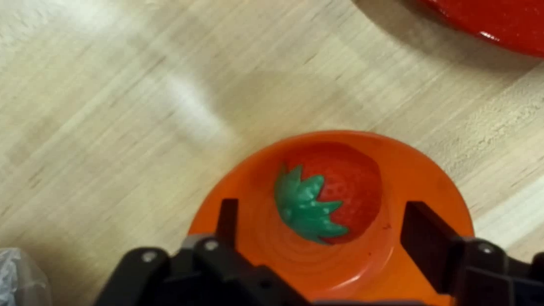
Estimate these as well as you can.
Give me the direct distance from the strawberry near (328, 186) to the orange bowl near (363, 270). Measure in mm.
~65 millimetres
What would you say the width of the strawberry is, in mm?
~48 millimetres
